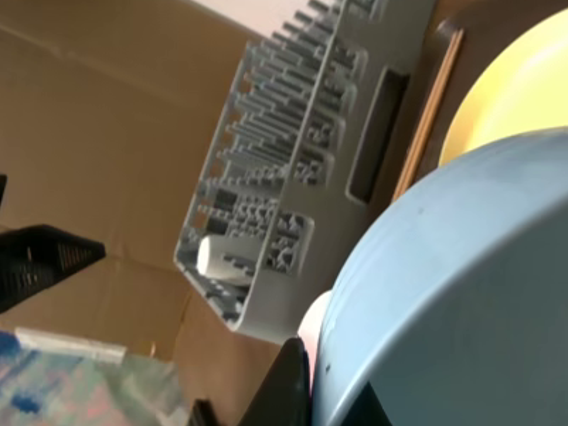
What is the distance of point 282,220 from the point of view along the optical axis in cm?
47.2

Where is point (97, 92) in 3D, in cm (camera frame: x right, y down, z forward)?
(-40.1, -26.0, 101.0)

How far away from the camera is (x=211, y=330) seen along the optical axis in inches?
34.38

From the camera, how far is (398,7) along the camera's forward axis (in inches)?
19.44

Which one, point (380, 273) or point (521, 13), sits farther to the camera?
point (521, 13)

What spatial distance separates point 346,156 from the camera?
48.1cm

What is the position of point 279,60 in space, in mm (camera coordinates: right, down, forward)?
(-5, -241, 725)

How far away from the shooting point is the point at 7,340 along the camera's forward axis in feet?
3.284

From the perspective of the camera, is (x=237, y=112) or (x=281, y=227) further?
(x=237, y=112)

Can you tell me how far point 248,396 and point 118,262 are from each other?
0.551 m

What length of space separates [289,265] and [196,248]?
0.457 meters

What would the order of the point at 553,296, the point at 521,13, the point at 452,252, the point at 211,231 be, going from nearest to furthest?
the point at 452,252
the point at 553,296
the point at 521,13
the point at 211,231

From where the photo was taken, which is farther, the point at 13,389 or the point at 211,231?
the point at 13,389

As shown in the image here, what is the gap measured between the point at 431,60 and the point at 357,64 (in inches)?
3.01

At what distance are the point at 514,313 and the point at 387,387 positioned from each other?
0.124ft

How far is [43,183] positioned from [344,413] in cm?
106.3

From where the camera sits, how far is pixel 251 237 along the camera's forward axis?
0.685 metres

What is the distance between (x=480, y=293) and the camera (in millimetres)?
112

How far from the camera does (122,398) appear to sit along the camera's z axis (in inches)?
42.99

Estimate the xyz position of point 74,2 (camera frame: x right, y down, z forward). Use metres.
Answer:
(-0.439, -0.444, 0.982)

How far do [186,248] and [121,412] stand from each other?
1.580 ft

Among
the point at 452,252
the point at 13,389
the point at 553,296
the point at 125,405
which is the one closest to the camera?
the point at 452,252

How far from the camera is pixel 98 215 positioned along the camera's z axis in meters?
1.032
